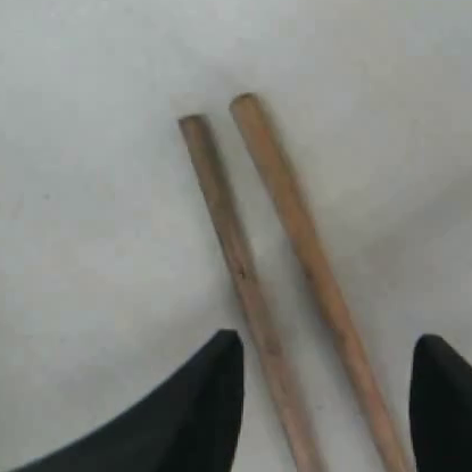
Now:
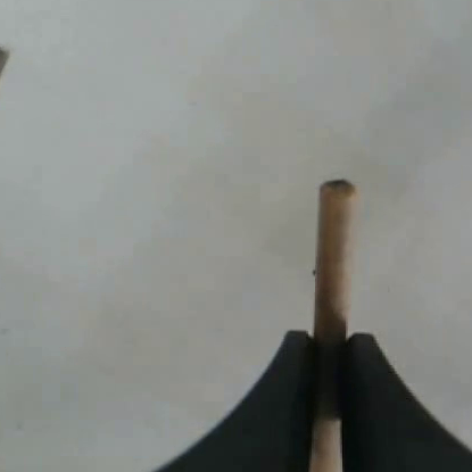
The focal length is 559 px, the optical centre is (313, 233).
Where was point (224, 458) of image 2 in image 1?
on the gripper
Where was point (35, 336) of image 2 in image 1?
[120, 357]
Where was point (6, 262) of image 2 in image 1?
[110, 266]
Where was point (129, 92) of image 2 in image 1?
[320, 97]
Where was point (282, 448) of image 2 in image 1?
on the gripper
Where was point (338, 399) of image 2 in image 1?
on the gripper
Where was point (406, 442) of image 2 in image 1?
on the gripper
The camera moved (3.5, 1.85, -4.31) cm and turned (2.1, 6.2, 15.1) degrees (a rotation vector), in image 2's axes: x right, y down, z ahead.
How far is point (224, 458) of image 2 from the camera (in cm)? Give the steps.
In image 1: it moves with the camera, so can't triangulate
Estimated depth ≈ 6.9 cm
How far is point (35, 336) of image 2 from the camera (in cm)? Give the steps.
In image 1: (120, 357)
Lens distortion: small
Corrected for the turn = (120, 357) rotated by (-2.1, -6.2, -15.1) degrees = (92, 441)
Parallax in y = 441 - 336 = 105 px
Pixels from centre = 441 - 233 = 208 px
Depth = (focal length * move down - pixels from centre * move ahead) / parallax = (559 * 1.85 - 208 * (-4.31)) / 105 = (1034.15 - (-896.48)) / 105 = 1930.63 / 105 = 18.4 cm
